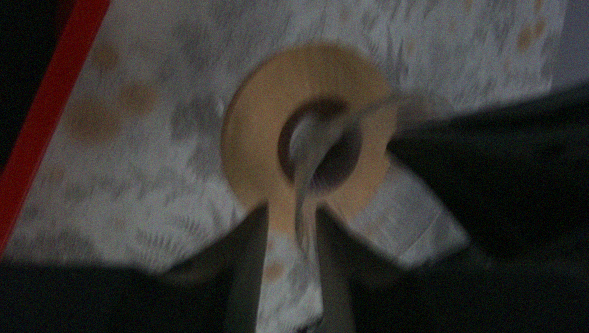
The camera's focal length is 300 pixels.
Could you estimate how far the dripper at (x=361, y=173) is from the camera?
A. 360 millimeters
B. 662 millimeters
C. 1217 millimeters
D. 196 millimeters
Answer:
D. 196 millimeters
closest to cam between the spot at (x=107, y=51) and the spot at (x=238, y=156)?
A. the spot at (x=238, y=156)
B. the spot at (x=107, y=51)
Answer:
A. the spot at (x=238, y=156)
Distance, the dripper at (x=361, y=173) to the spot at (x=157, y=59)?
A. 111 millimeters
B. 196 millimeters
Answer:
B. 196 millimeters
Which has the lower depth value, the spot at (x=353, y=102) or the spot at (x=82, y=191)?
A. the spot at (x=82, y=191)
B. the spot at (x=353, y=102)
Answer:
B. the spot at (x=353, y=102)
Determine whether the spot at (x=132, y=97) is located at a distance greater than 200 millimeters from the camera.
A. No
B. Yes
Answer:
B. Yes
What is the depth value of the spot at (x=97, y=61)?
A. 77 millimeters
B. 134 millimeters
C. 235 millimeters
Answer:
C. 235 millimeters
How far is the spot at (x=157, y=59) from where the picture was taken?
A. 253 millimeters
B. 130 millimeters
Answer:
A. 253 millimeters
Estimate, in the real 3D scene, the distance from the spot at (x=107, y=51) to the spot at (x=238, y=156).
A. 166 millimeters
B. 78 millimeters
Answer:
A. 166 millimeters
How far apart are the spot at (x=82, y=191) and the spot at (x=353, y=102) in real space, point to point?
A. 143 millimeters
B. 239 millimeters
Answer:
B. 239 millimeters
